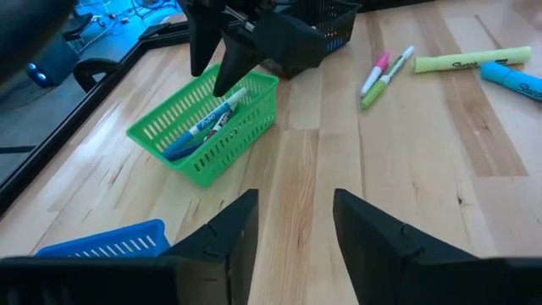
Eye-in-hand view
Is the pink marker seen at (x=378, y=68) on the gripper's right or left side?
Easy: right.
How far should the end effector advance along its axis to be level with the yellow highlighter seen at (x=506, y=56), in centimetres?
Still 23.0 centimetres.
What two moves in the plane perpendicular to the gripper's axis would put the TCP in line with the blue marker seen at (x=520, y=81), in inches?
The sideways and vertical offset from the gripper's axis to the blue marker seen at (x=520, y=81) is 9.4 inches to the right and 1.2 inches up.
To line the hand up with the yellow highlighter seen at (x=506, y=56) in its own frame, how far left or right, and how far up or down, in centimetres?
It's 25.2 centimetres to the right and 5.6 centimetres up.
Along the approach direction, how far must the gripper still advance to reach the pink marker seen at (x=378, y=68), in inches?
Roughly 10.6 inches ahead of the tips.
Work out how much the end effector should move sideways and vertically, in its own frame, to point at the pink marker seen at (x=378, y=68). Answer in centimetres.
The sideways and vertical offset from the gripper's axis to the pink marker seen at (x=378, y=68) is 12.4 centimetres to the right and 4.1 centimetres up.
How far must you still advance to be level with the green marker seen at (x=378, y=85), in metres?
0.240 metres along the approach axis.
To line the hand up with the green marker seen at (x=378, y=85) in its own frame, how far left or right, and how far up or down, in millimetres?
The in-plane displacement from the gripper axis to the green marker seen at (x=378, y=85) amounts to 116 millimetres to the right and 22 millimetres up.
